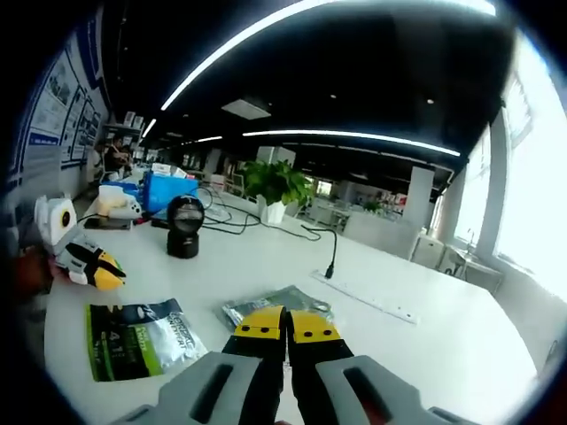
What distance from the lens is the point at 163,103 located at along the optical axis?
3.492m

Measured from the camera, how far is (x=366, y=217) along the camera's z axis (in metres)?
1.074

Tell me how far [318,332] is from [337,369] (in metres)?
0.029

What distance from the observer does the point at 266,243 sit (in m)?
0.623

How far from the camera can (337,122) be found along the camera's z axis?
145.44 inches

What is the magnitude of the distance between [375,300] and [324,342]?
0.384m

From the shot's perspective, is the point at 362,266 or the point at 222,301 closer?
the point at 222,301

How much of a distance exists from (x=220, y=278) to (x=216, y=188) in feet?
3.843

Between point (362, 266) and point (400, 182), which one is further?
point (400, 182)

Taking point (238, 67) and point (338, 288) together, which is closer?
point (338, 288)

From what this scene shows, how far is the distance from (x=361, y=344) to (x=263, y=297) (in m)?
0.179

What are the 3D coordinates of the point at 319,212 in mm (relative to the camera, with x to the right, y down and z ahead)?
(609, -146, 4498)

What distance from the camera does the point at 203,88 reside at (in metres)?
2.990

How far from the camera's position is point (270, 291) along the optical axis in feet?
1.116

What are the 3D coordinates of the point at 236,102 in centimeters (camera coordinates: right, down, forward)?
(-125.6, -251.1, 336.0)

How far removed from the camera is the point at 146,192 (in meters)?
0.558

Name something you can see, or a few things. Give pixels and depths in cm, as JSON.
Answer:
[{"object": "potted plant", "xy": [276, 186], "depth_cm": 85.4}]

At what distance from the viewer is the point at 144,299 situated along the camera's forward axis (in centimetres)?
19.4
